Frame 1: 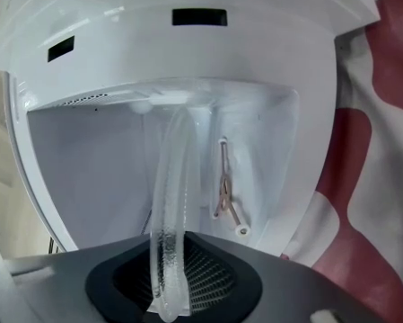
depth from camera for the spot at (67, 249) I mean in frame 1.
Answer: about 9.2cm
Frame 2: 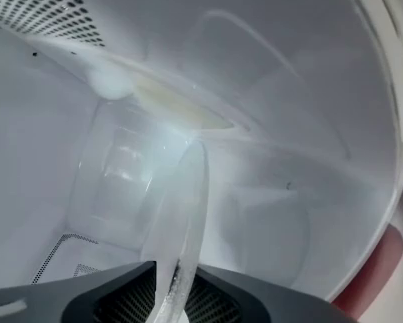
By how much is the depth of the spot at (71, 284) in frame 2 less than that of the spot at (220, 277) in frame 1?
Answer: 2.3cm
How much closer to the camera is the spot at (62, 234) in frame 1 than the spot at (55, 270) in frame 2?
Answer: 5.4cm
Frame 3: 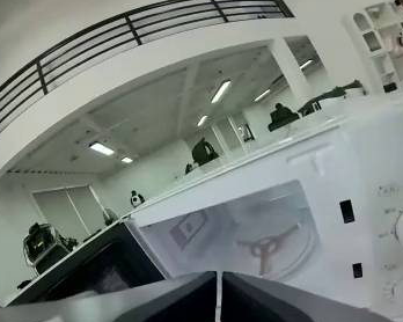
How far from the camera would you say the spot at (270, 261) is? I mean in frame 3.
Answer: about 28.8cm
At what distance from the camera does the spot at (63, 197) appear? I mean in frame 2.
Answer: about 19.8cm
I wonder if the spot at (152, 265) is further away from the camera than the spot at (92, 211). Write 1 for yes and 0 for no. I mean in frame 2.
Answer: 0
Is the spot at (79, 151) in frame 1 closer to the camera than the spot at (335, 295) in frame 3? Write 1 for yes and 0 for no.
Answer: 1
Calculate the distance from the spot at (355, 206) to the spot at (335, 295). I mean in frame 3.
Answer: about 14.6cm
